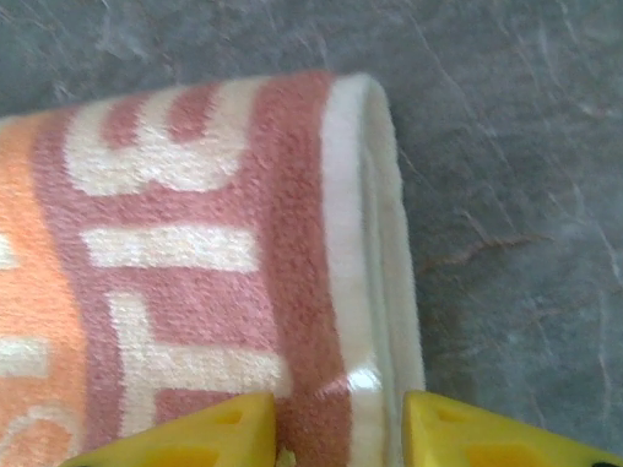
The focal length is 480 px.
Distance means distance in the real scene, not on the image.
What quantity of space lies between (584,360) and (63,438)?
11.8 centimetres

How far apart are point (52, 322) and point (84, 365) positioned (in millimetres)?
12

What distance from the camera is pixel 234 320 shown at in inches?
3.73

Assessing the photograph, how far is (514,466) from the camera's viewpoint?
0.070 meters

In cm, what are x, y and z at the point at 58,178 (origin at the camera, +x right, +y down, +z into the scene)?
(-5.2, -1.1, 10.1)

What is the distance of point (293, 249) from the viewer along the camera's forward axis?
0.283 ft

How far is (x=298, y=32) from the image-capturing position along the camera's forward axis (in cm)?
10.6

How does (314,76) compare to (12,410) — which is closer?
(314,76)

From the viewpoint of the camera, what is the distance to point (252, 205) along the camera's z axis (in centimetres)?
8.7

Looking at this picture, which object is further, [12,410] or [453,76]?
[12,410]

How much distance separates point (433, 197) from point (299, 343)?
4.1 cm

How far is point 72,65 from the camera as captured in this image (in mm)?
126

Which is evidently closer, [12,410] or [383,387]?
[383,387]

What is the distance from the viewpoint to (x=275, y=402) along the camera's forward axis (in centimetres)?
9.2

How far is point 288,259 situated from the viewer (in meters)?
0.087

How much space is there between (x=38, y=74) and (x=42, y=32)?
0.011 meters

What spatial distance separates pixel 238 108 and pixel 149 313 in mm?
47

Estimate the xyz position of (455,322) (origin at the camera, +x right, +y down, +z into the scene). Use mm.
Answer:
(31, 19, 103)

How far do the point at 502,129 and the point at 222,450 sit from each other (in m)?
0.078

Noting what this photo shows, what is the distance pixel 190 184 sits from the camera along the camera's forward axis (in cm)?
9.1

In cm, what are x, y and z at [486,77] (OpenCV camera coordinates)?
(3.5, -3.2, 9.5)
